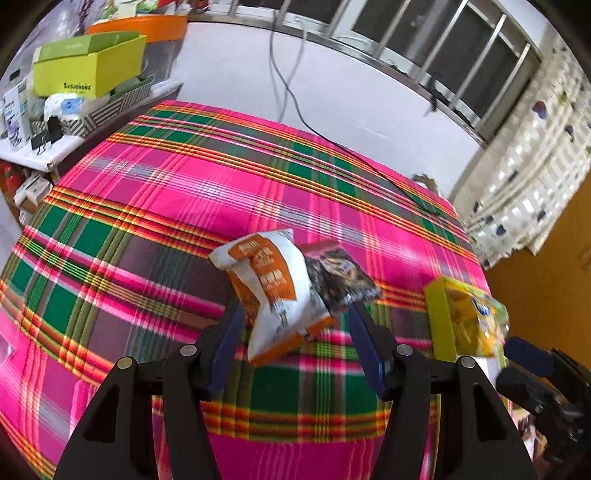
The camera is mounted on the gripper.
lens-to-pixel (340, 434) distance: 13 cm.
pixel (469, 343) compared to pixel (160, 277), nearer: Pixel (160, 277).
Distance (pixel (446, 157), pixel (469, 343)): 66 cm.
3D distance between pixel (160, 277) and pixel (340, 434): 19 cm.
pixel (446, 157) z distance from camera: 60 cm.
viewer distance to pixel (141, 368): 6 cm.
